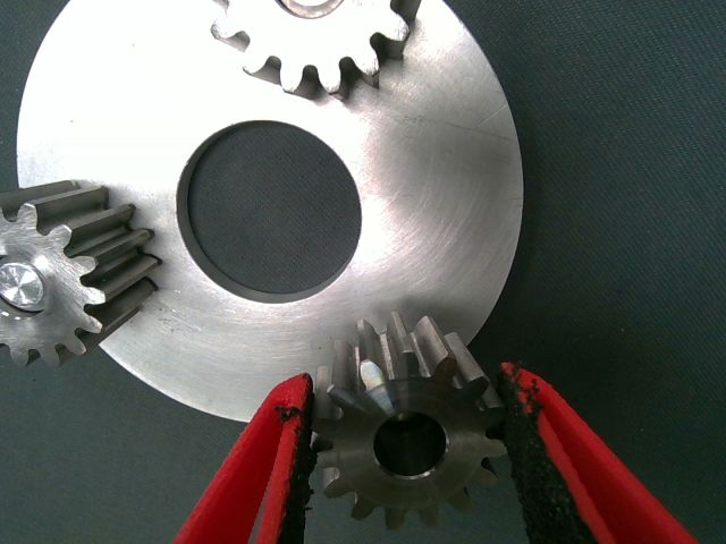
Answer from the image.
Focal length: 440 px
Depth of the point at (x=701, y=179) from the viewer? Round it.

approximately 5 inches

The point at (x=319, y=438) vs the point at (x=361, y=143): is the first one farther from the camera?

nope

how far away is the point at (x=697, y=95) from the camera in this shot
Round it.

approximately 5 inches

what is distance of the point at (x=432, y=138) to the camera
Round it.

approximately 4 inches

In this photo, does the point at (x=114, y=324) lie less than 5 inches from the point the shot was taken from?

yep

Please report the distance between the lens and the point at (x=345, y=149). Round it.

approximately 4 inches

